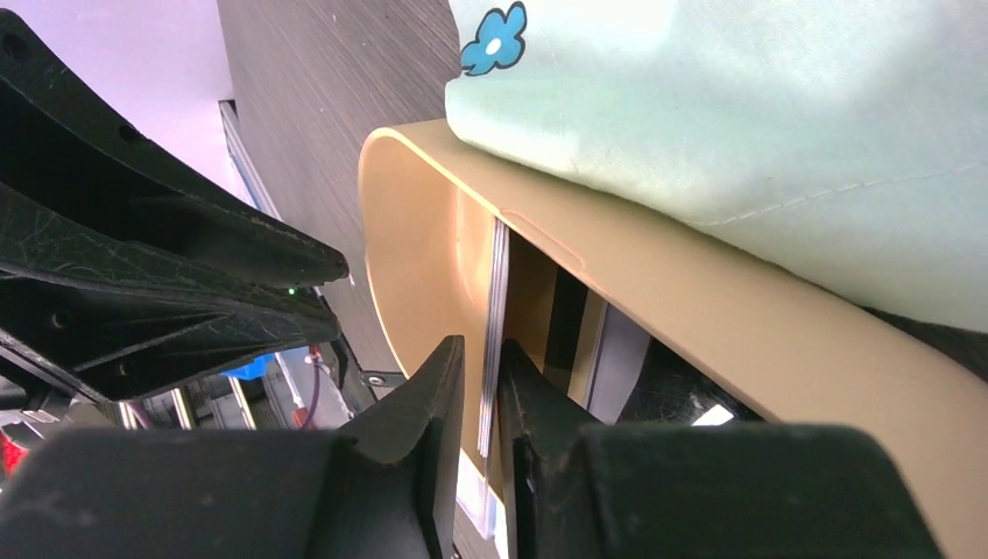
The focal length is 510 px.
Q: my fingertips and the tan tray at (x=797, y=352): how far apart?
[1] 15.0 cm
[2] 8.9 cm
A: 2
